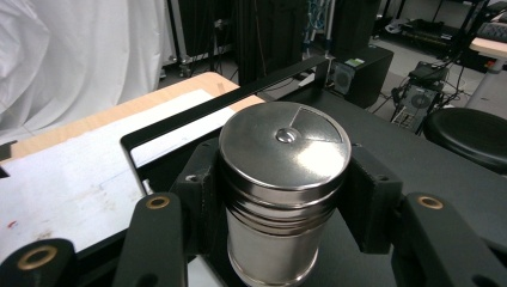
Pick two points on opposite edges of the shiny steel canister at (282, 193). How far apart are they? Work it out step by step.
Real size ≈ 3.3 cm
Opposite edges: (225, 193), (336, 193)
Apparent size = 336 - 225 = 111 px
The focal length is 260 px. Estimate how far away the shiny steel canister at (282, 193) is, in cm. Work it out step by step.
Depth = focal length * real size / apparent size = 260 * 3.3 / 111 = 7.7 cm
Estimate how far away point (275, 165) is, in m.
0.073
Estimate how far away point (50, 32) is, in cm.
131.3
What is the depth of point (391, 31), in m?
2.498
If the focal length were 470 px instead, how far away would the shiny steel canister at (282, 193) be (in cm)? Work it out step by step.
Depth = focal length * real size / apparent size = 470 * 3.3 / 111 = 14.0 cm
